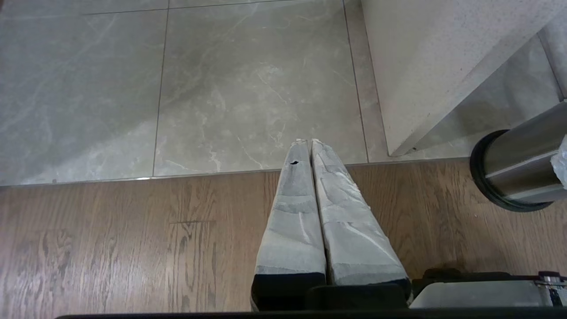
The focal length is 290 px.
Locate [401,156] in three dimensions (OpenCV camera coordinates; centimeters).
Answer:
(33.5, -2.9, 81.8)

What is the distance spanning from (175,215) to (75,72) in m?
0.605

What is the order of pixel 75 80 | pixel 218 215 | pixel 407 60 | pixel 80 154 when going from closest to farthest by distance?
pixel 407 60
pixel 218 215
pixel 80 154
pixel 75 80

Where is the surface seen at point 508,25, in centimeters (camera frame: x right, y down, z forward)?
(28.0, -17.6, 35.4)

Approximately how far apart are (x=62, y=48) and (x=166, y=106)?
44.6cm

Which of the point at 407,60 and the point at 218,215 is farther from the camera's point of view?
the point at 218,215

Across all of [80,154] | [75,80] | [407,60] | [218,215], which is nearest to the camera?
[407,60]

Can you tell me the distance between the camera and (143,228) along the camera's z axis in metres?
0.771

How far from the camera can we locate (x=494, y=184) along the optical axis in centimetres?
74.7

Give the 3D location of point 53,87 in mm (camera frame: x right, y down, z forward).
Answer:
(-739, -254, 915)

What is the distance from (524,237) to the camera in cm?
74.4

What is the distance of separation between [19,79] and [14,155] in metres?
0.269

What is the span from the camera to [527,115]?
33.04 inches

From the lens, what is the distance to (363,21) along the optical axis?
3.176 feet

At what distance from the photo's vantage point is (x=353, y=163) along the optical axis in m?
0.816

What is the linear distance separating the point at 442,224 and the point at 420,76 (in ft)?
1.322

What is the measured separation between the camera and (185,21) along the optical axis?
38.91 inches

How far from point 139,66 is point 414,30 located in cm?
81.9

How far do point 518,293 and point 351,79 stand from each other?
0.669 m

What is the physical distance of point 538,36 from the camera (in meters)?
0.922

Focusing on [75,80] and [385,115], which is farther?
[75,80]

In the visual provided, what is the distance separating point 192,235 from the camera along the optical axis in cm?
76.2

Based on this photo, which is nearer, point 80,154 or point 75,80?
point 80,154
